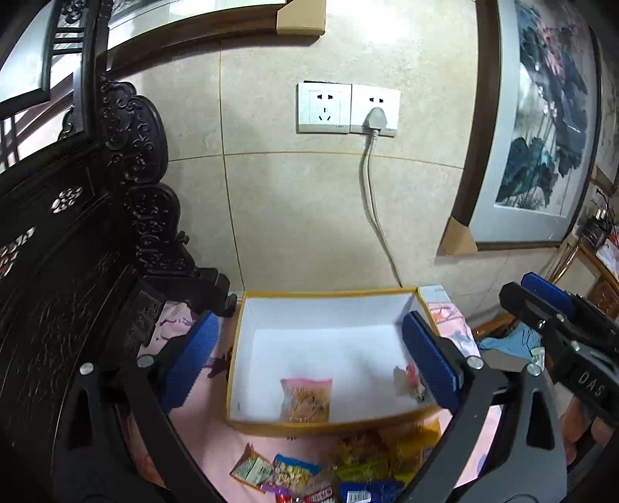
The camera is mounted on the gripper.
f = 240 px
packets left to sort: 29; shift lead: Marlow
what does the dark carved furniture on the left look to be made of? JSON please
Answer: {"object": "dark carved furniture", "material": "wood, by the look of it"}
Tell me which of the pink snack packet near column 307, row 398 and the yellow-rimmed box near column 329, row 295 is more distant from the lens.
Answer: the yellow-rimmed box
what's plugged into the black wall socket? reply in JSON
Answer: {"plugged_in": "a plug with a pale cord", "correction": "the wall socket is white, not black"}
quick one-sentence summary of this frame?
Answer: A gripper with blue pads reaches toward an open box and some colorful snack packets on a pink cloth, with a tiled wall, dark carved furniture and a framed picture around it.
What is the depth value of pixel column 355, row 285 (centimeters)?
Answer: approximately 56.8 cm
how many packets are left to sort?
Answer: There are 29 packets left to sort.
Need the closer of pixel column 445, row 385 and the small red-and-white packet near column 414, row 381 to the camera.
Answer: pixel column 445, row 385
